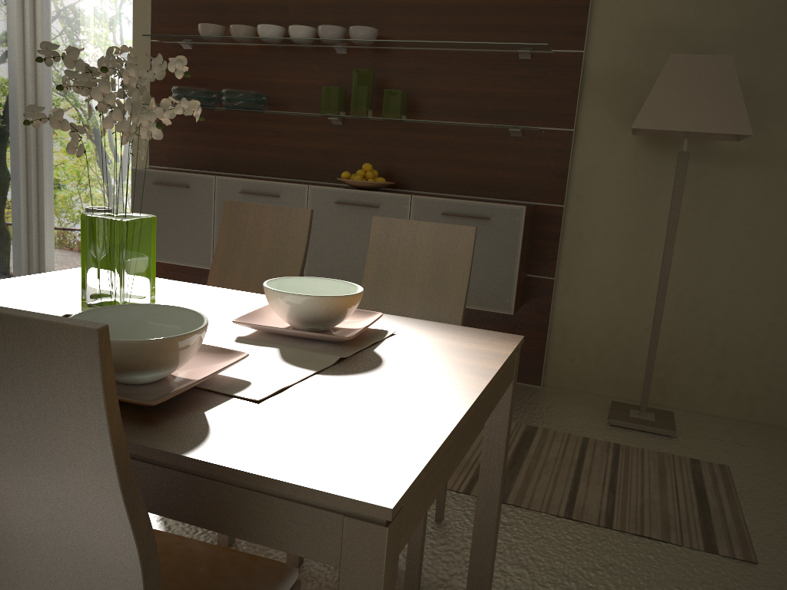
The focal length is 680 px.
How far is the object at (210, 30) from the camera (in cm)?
413.0
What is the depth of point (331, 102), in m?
3.875
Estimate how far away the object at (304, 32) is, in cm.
395.1
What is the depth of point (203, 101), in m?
4.192
